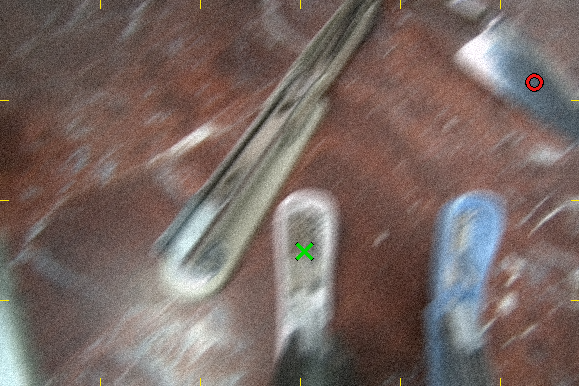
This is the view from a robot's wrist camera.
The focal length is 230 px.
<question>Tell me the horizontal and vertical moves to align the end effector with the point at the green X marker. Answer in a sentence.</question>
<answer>In its own frame, the gripper should go toward the point at the green X marker by 0.3 cm to the left and 1.5 cm up.</answer>
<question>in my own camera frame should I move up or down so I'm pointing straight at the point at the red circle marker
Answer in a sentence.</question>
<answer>Aiming the end effector at the point at the red circle marker requires, in the camera image, a move up.</answer>
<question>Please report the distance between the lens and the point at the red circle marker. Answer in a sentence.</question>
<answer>From where the picture was taken, the point at the red circle marker is about 19.6 cm away.</answer>
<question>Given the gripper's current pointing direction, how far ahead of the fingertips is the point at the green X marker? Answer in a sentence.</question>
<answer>The point at the green X marker lies ahead of the gripper tips, along the gripper axis, by 3.7 cm.</answer>
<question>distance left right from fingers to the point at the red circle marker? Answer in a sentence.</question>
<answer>To be in line with the point at the red circle marker, the fingertips should slide 19.0 cm to the right.</answer>
